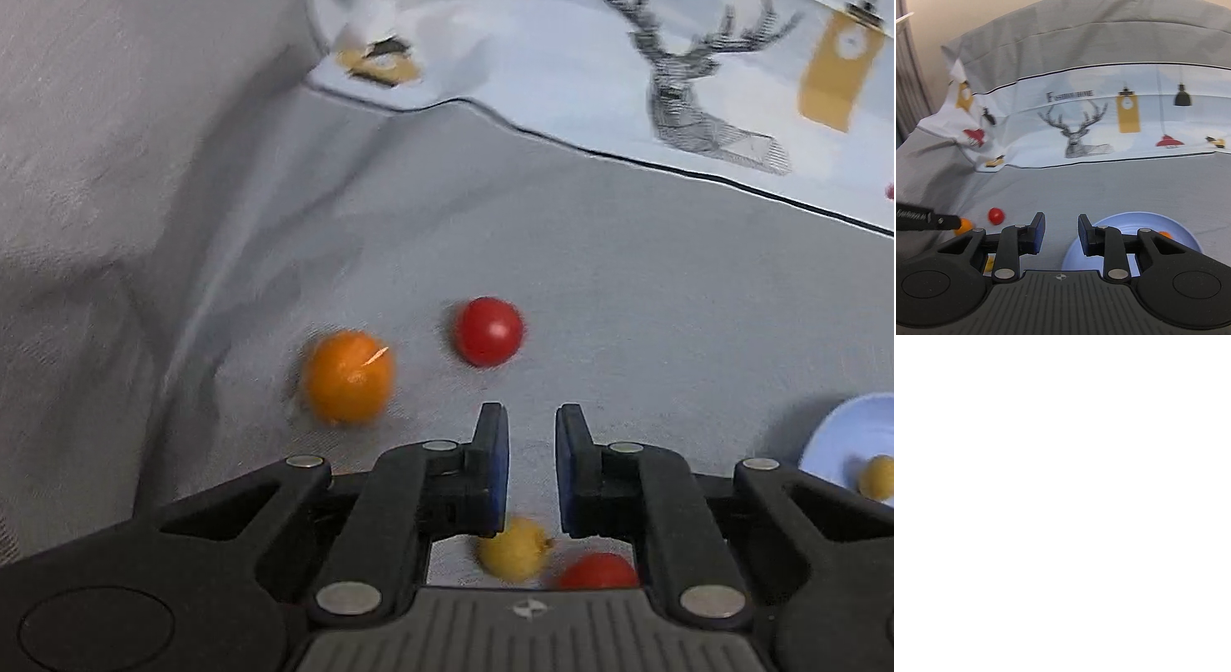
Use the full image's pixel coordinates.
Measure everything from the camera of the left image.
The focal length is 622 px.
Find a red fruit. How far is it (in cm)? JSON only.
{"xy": [489, 330], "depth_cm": 27.9}
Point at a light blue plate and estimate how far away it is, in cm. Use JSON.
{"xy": [889, 434], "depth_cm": 32.9}
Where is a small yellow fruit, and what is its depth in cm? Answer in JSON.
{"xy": [880, 476], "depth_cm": 29.3}
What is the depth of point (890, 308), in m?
0.406
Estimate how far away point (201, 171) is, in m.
0.211
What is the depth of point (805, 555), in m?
0.067
